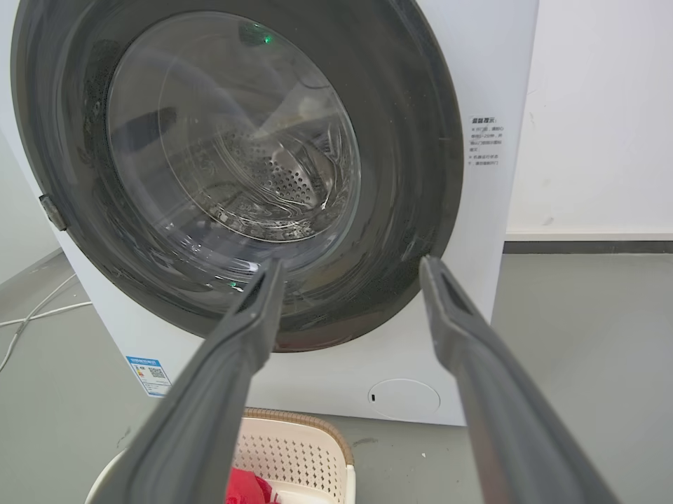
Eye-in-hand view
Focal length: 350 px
Range to the spot at pixel (87, 45)? Round it.

About 35 centimetres.

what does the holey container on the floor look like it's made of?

plastic, by the look of it

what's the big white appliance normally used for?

it's normally used for washing clothes and other laundry.

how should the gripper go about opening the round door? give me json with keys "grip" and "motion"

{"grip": "hold the door's rim on the side away from the hinge", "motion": "pull gently and let it swing on its hinge"}

Can you tell if the spot at pixel (664, 327) is closer to the camera than the spot at pixel (146, 201)? Return a boolean.

False

How much distance separates the camera from the basket at (293, 447)? Round it.

About 52 centimetres.

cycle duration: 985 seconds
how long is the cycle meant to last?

985 seconds

If you measured straight from the spot at pixel (456, 49) to the basket at (293, 447) with a ruler, what would you get? Round it.

About 55 centimetres.

